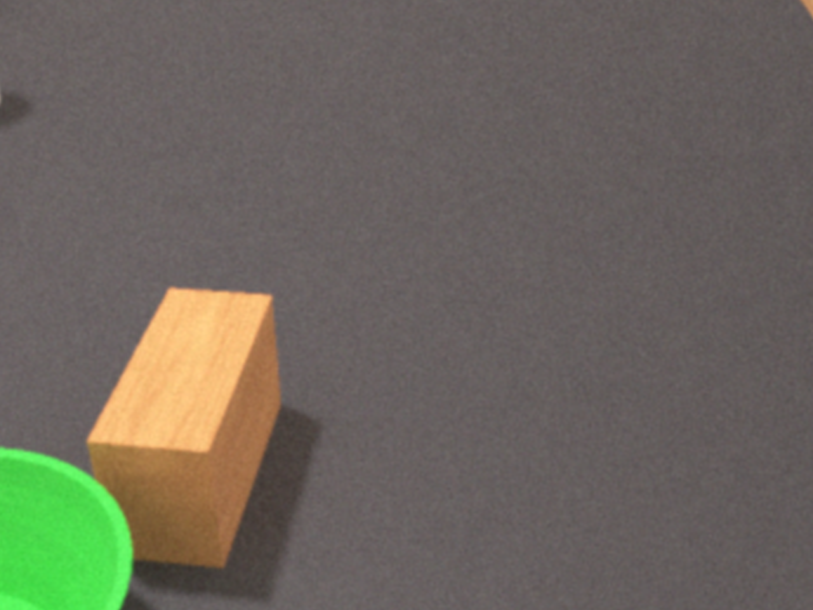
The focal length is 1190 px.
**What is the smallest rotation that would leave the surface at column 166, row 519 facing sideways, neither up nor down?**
0 degrees

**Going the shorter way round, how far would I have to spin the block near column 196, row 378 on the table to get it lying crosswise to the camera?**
82 degrees

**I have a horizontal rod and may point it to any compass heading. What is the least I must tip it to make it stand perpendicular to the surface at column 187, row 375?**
90 degrees

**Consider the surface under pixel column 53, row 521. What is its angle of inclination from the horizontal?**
60 degrees

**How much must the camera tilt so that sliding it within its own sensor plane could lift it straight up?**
34 degrees

